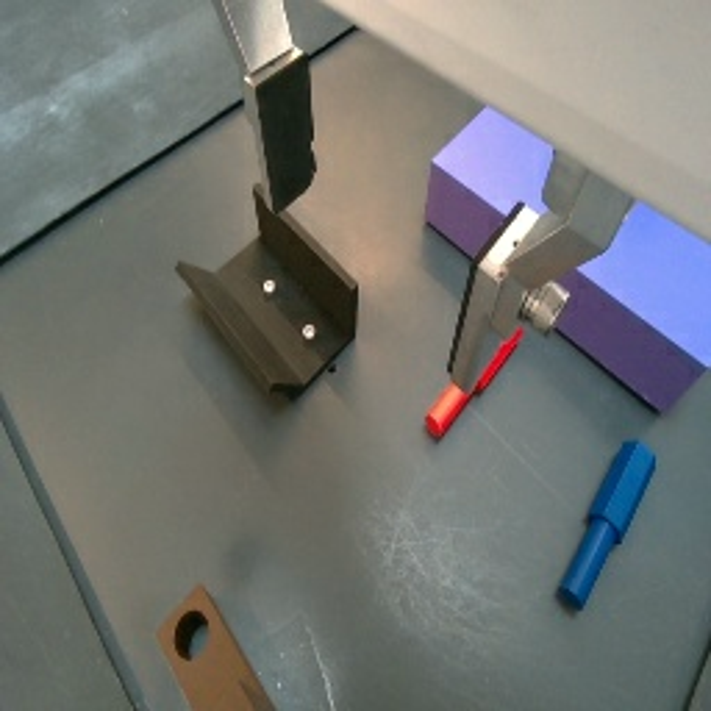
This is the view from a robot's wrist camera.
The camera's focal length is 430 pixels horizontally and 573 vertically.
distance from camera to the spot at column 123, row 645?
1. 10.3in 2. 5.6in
1. 10.3in
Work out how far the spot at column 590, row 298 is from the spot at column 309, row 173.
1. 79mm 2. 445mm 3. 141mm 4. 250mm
4. 250mm
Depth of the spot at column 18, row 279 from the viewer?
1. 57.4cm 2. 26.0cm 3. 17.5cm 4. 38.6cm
4. 38.6cm
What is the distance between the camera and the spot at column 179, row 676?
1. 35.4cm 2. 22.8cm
2. 22.8cm
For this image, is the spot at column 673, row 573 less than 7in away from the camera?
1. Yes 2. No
2. No
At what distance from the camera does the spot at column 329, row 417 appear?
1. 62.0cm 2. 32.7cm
2. 32.7cm
